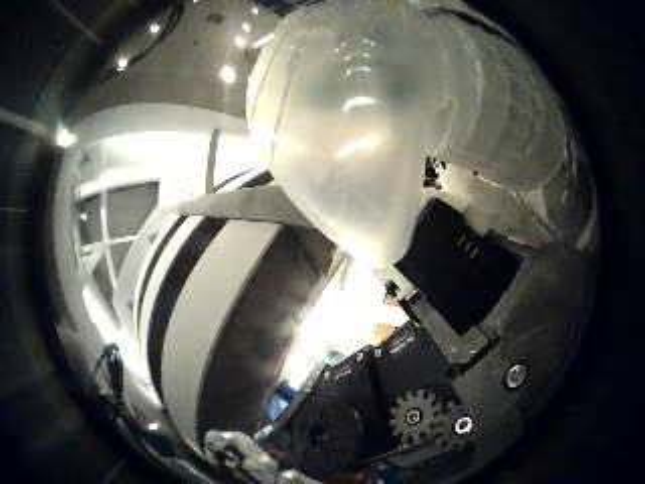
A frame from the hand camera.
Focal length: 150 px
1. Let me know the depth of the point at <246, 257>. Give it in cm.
181.9 cm.
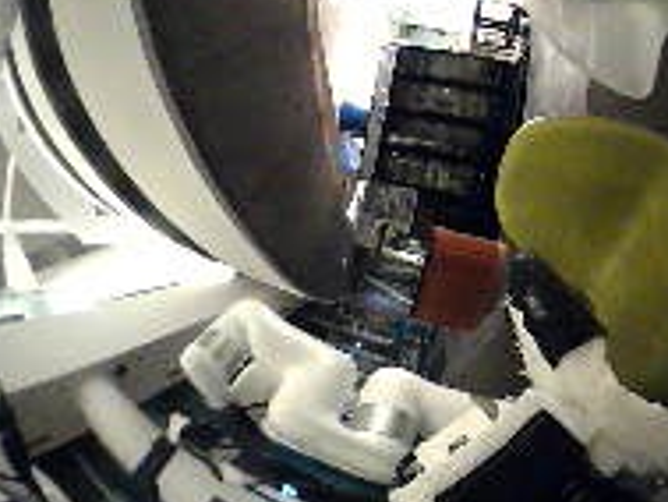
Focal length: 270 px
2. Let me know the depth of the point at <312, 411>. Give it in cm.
30.8 cm.
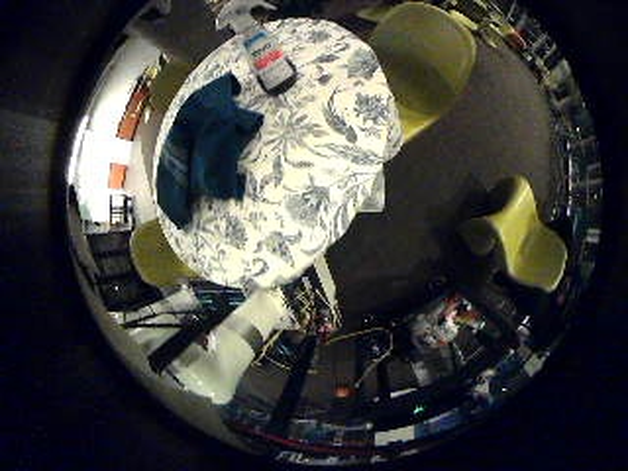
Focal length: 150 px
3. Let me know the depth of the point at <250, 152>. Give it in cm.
28.7 cm.
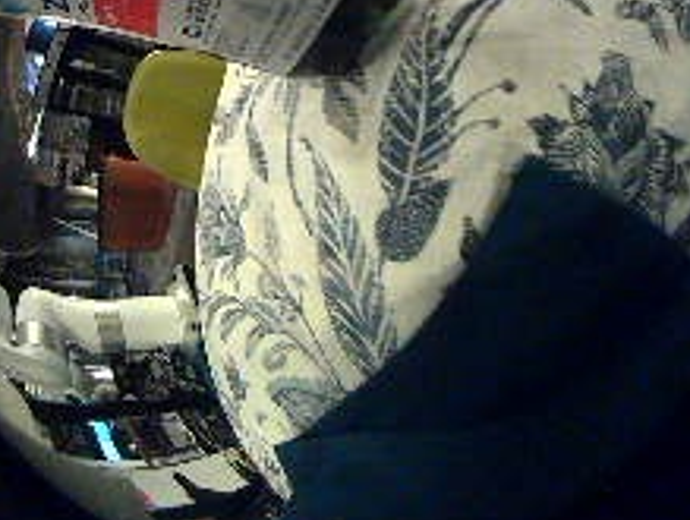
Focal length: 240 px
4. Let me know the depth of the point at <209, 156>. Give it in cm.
17.5 cm.
